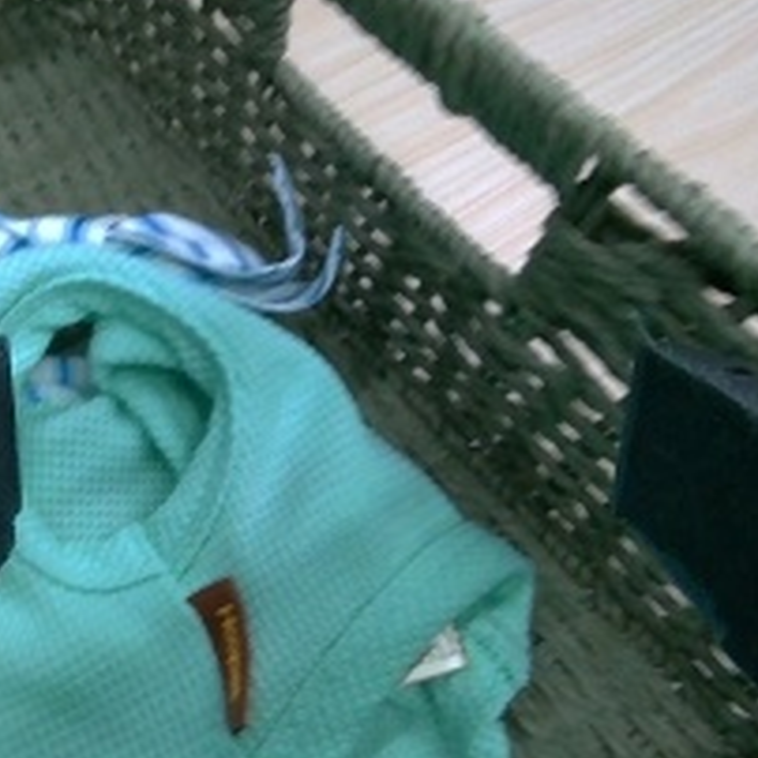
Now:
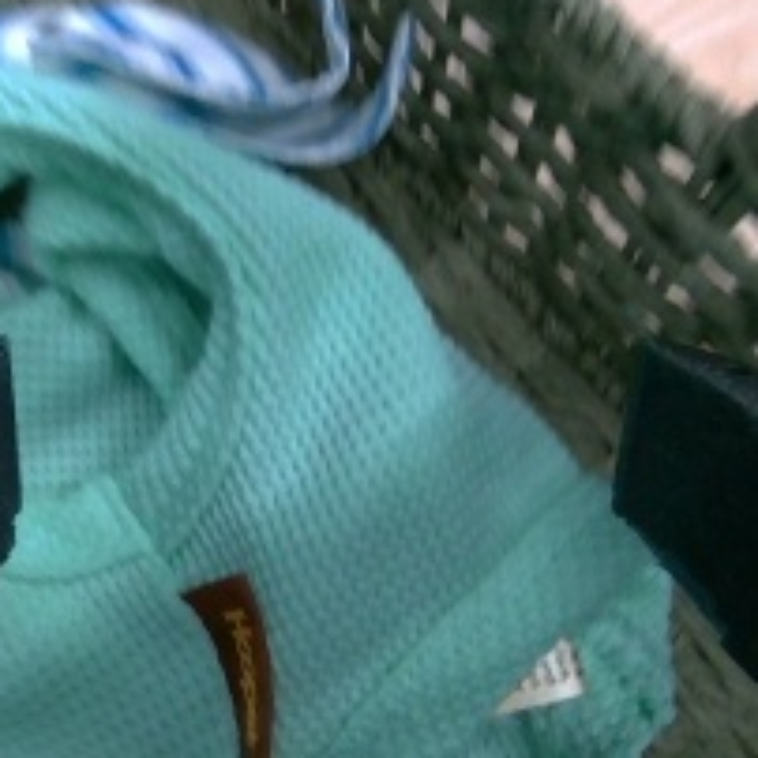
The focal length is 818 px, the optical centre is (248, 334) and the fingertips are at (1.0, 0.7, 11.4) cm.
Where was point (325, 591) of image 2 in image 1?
[287, 587]
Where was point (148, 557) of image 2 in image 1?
[164, 576]
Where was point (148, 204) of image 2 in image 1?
[176, 330]
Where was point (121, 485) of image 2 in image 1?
[146, 528]
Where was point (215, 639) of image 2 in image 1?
[211, 630]
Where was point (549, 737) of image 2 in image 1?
[445, 699]
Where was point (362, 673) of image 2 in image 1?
[312, 648]
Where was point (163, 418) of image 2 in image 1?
[176, 482]
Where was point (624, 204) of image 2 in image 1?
[474, 338]
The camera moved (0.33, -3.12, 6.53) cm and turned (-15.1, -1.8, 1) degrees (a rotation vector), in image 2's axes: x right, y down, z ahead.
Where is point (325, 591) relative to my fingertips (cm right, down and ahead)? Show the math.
Same point in image 1: (287, 587)
Lens distortion: small
With the camera's turn undone = (287, 587) rotated by (15.1, 1.8, -1) degrees = (313, 363)
Parallax in y = 363 - 591 = -228 px
Pixels from centre = 363 - 334 = 29 px
Depth = (focal length × move down - pixels from centre × move ahead) / parallax = (818 × (-3.12) - 29 × 6.53) / (-228) = (-2552.16 - 189.37) / (-228) = -2741.53 / (-228) = 12.0 cm
Right of the camera = (x - centre x) × depth / focal length = (325 - 248) × 12.0 / 818 = 1.1 cm
Down from the camera = (y - centre y) × depth / focal length = (591 - 334) × 12.0 / 818 = 3.8 cm
Offset = (right, down, depth) - fingertips = (1.1, 3.8, 12.0) - (1.0, 0.7, 11.4) = (0.1, 3.1, 0.6) cm
Between the fingers? no
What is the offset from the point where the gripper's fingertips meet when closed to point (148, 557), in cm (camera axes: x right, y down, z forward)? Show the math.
Same point in image 1: (164, 576)
Lens distortion: small
With the camera's turn undone = (164, 576) rotated by (15.1, 1.8, -1) degrees = (195, 355)
Parallax in y = 355 - 557 = -202 px
Pixels from centre = 355 - 334 = 21 px
Depth = (focal length × move down - pixels from centre × move ahead) / parallax = (818 × (-3.12) - 21 × 6.53) / (-202) = (-2552.16 - 137.13) / (-202) = -2689.29 / (-202) = 13.3 cm
Right of the camera = (x - centre x) × depth / focal length = (148 - 248) × 13.3 / 818 = -1.6 cm
Down from the camera = (y - centre y) × depth / focal length = (557 - 334) × 13.3 / 818 = 3.6 cm
Offset = (right, down, depth) - fingertips = (-1.6, 3.6, 13.3) - (1.0, 0.7, 11.4) = (-2.6, 2.9, 1.9) cm
Between the fingers? no
